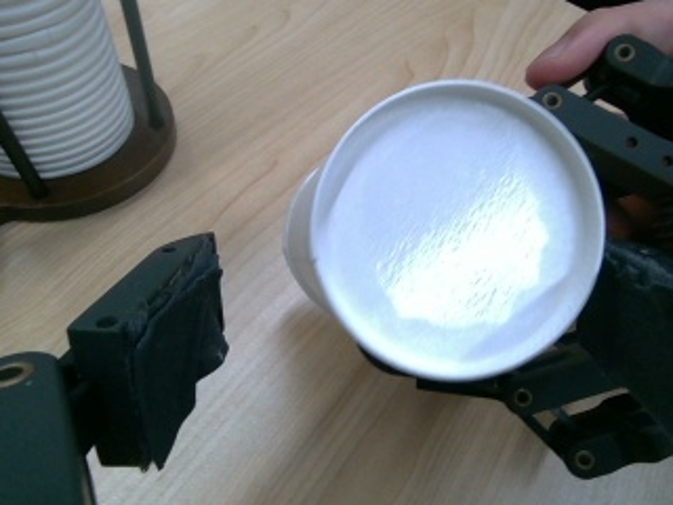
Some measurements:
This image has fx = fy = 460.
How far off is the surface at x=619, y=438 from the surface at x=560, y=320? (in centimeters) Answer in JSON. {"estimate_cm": 6.0}
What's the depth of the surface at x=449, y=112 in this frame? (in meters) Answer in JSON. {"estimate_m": 0.087}
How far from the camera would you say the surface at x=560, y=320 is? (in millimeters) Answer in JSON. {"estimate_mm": 83}
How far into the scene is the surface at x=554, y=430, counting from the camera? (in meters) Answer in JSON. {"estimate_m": 0.127}
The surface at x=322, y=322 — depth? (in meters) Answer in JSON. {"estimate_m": 0.200}
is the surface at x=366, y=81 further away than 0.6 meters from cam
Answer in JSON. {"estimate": false}
